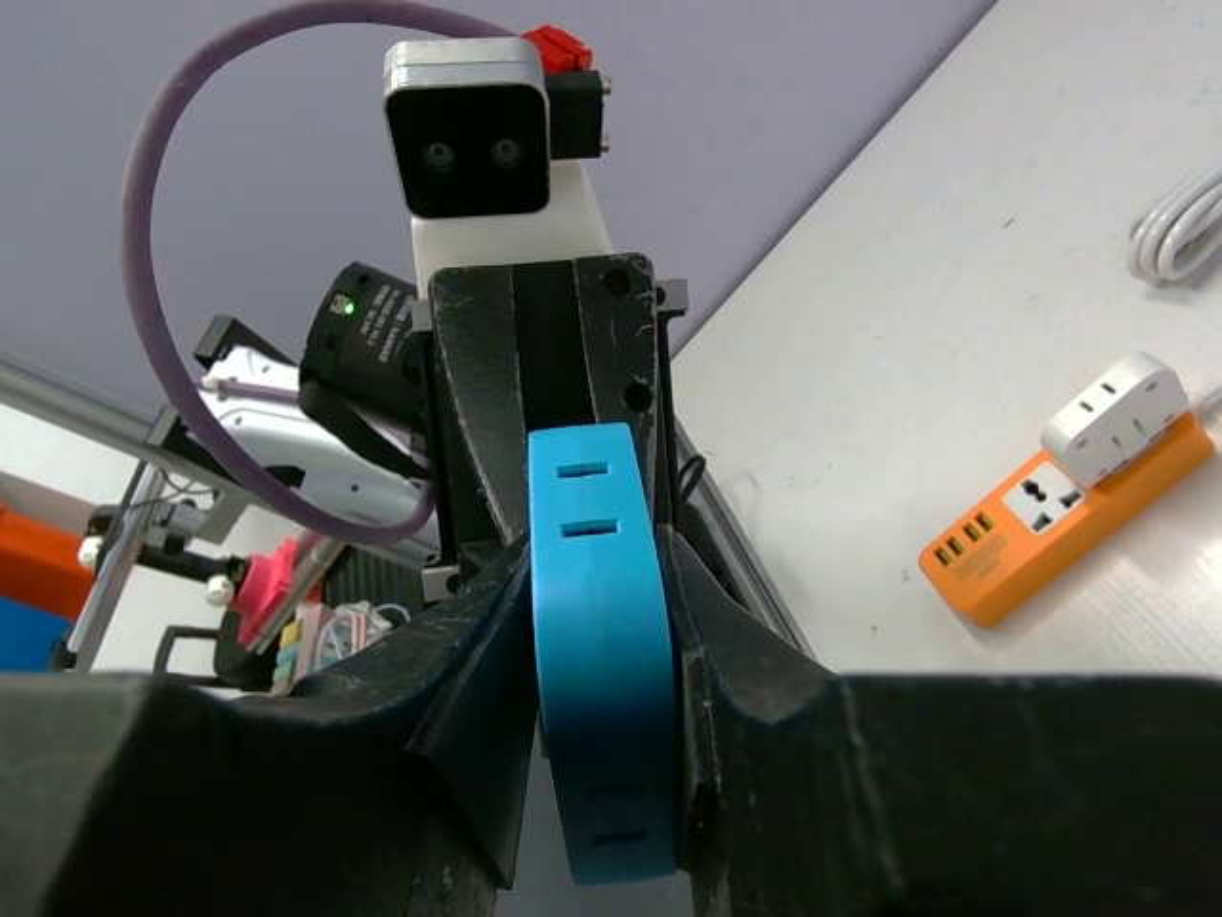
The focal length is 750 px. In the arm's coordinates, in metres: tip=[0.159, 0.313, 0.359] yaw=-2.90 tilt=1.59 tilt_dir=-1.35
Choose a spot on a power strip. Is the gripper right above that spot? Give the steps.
Power strip: at (1037, 524)
Where the gripper would land: (1186, 858)
Offset right in the picture ≈ 0.007 m (measured parallel to the ground, though from here the point appears left of the landing spot)
Offset up in the picture ≈ 0.161 m
Picture right, in the arm's axes = (cos(yaw), sin(yaw)) = (cos(-2.90), sin(-2.90)) = (-0.971, -0.239)
Picture up, in the arm's axes = (-sin(yaw), cos(yaw)) = (0.239, -0.971)
Move = offset right * picture right + offset up * picture up = 0.007 * (-0.971, -0.239) + 0.161 * (0.239, -0.971) = (0.032, -0.158) m
New position = tip + move = (0.159, 0.313) + (0.032, -0.158) = (0.191, 0.155) m
Length of the move = sqrt(0.032^2 + (-0.158)^2) = 0.161 m
Lined up (within 0.02 m)? 0.161 >= 0.02, so no
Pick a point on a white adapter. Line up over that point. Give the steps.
White adapter: at (1127, 409)
Where the gripper would land: (1186, 858)
Offset right in the picture ≈ 0.075 m (measured parallel to the ground, though from here the point appears left of the landing spot)
Offset up in the picture ≈ 0.171 m
Picture right, in the arm's axes = (cos(yaw), sin(yaw)) = (cos(-2.90), sin(-2.90)) = (-0.971, -0.239)
Picture up, in the arm's axes = (-sin(yaw), cos(yaw)) = (0.239, -0.971)
Move = offset right * picture right + offset up * picture up = 0.075 * (-0.971, -0.239) + 0.171 * (0.239, -0.971) = (-0.032, -0.184) m
New position = tip + move = (0.159, 0.313) + (-0.032, -0.184) = (0.127, 0.129) m
Length of the move = sqrt((-0.032)^2 + (-0.184)^2) = 0.187 m
Lined up already (within 0.02 m)? 0.187 >= 0.02, so no
